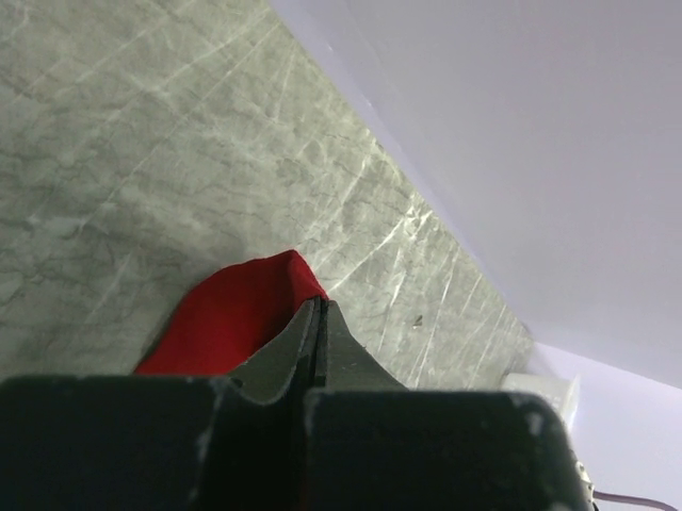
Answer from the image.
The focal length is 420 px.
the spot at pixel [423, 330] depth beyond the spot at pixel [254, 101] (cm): 20.9
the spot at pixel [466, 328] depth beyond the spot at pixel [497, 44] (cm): 32.8
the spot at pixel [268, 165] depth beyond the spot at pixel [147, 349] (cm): 2.8
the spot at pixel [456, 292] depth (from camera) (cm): 44.2
